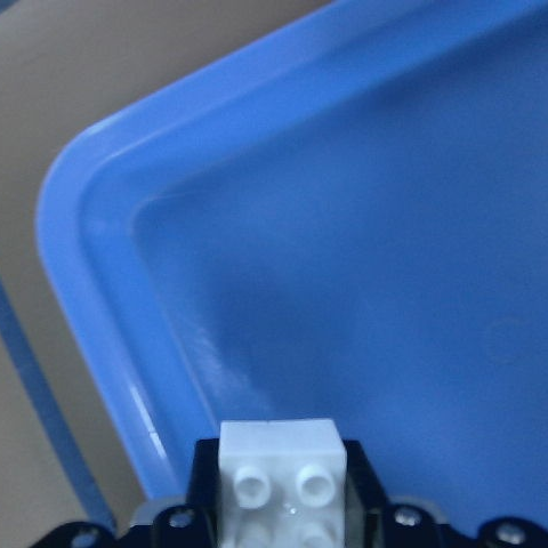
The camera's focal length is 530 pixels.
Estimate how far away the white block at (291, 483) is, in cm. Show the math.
True span ≈ 3.1 cm
Edge pixels: (222, 483), (344, 483)
Span in pixels = 344 - 222 = 122 px
Depth = focal length × true span / span in pixels = 530 × 3.1 / 122 = 13.5 cm
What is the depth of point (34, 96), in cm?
21.1
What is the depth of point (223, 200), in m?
0.202
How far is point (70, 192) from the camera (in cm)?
20.6
